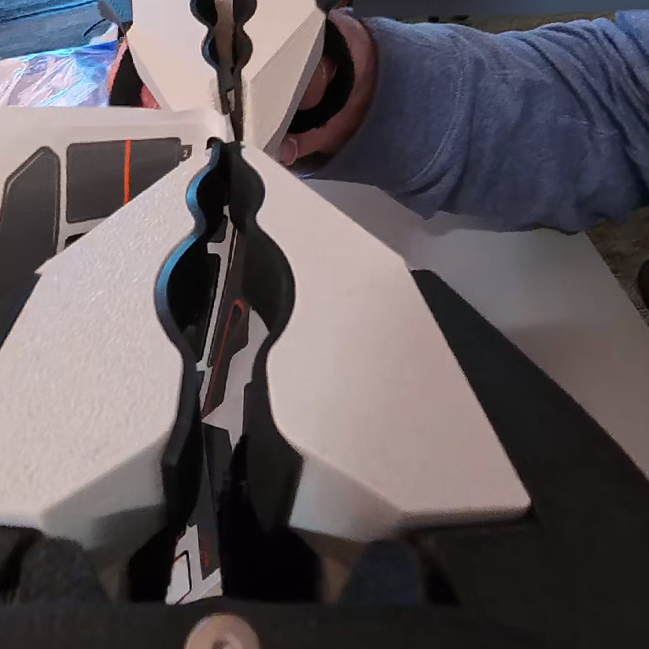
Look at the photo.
Of point (586, 378) and point (48, 44), the one nearer the lens is point (586, 378).
The real-world distance between point (50, 239) and the grey table @ (536, 311) is approximately 38.4 centimeters.
The extra depth of the grey table @ (536, 311) over point (277, 410) is 37.7 centimeters.
